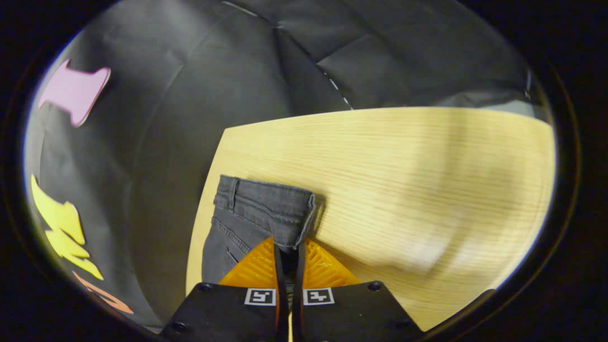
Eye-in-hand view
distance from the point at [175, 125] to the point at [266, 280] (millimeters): 470
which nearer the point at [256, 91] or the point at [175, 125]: point at [175, 125]
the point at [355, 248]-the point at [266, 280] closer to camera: point at [266, 280]
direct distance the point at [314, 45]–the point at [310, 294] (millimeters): 697
